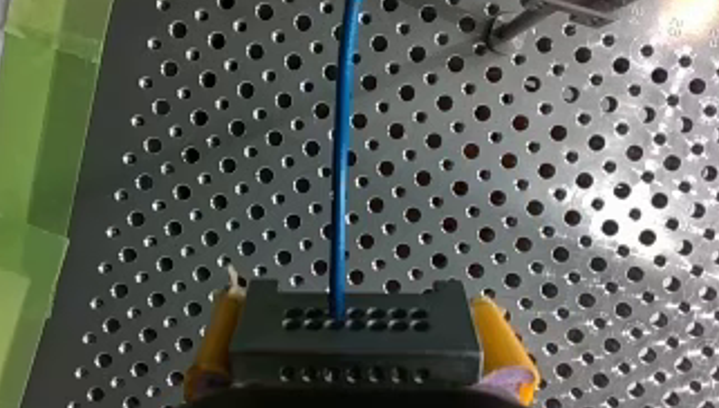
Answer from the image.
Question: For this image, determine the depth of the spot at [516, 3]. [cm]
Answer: about 34.1 cm

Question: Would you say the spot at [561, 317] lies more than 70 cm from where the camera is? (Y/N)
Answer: N

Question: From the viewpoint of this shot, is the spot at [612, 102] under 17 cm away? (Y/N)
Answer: N

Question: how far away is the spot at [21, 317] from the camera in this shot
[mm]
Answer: about 360 mm

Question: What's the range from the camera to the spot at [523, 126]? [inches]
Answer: about 14.1 in

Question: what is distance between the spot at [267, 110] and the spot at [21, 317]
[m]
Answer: about 0.174 m

